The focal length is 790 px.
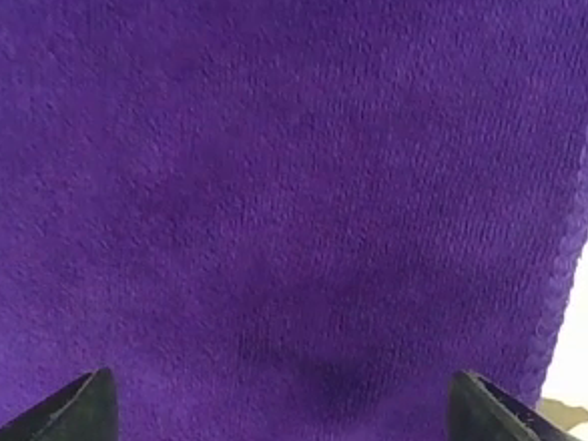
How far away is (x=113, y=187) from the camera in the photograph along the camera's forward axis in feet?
0.562

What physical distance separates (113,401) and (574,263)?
0.095 metres

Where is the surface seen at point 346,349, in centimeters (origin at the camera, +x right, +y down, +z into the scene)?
(1.1, 2.9, 17.3)

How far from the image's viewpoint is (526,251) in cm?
16.0

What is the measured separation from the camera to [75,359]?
187mm

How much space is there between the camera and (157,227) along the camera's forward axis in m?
0.172

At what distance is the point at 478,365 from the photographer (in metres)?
0.169

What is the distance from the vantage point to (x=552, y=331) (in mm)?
165

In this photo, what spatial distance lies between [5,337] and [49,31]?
0.074 m

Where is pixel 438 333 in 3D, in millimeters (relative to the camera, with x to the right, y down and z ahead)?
(31, 24, 168)

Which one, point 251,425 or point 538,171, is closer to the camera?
point 538,171

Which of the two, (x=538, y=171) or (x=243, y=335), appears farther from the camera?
(x=243, y=335)

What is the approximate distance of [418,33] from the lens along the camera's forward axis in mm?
150

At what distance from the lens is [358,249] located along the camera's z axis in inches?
6.53

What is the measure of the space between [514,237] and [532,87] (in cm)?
3.0

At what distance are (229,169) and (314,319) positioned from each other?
3.7 cm

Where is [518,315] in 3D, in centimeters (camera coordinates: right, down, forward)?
(4.7, 2.0, 16.4)

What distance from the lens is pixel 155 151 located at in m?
0.167

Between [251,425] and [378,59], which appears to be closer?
[378,59]

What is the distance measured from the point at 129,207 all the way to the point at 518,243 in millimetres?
82

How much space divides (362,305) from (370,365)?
0.015 meters
